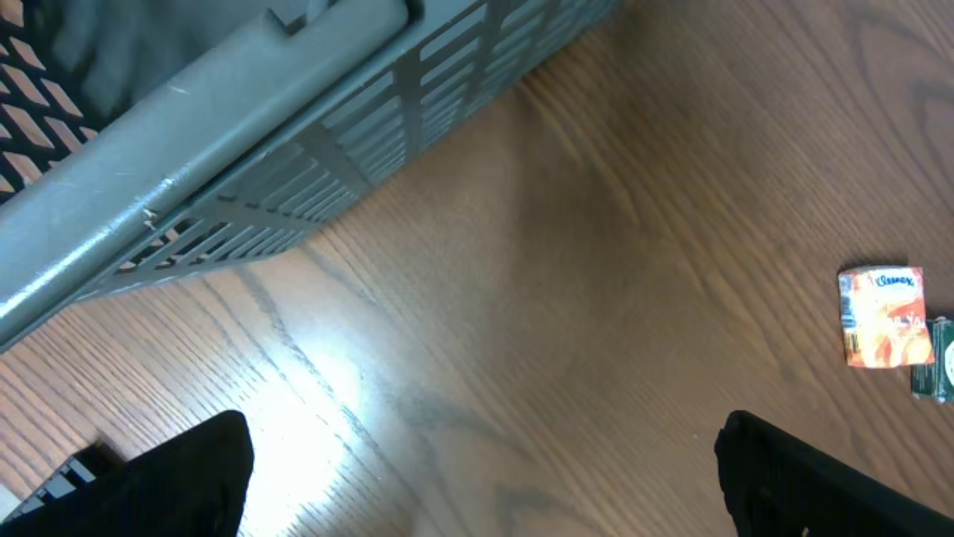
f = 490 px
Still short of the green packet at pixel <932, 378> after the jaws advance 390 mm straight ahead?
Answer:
No
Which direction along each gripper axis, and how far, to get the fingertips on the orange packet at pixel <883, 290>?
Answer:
Right 298 mm, then down 97 mm, then forward 242 mm
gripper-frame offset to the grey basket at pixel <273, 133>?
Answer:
Left 53 mm, then up 49 mm, then forward 57 mm
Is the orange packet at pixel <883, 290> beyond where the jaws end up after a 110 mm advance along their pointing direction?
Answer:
Yes
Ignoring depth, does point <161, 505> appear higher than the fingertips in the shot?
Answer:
No
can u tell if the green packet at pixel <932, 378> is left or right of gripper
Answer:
Right
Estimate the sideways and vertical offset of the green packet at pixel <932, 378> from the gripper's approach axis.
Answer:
Right 349 mm, then down 166 mm
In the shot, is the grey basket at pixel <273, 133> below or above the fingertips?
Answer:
Above
